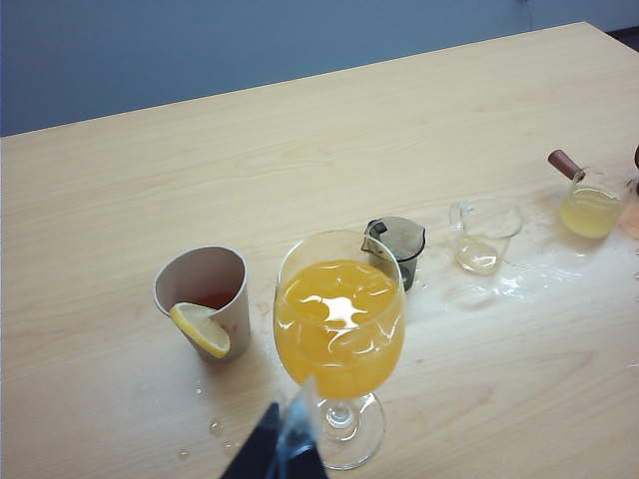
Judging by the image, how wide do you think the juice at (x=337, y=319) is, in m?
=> 0.072 meters.
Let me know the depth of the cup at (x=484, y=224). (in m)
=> 0.526 meters.
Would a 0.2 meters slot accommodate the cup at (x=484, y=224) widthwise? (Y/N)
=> Y.
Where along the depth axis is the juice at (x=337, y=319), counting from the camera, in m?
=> 0.246 meters.
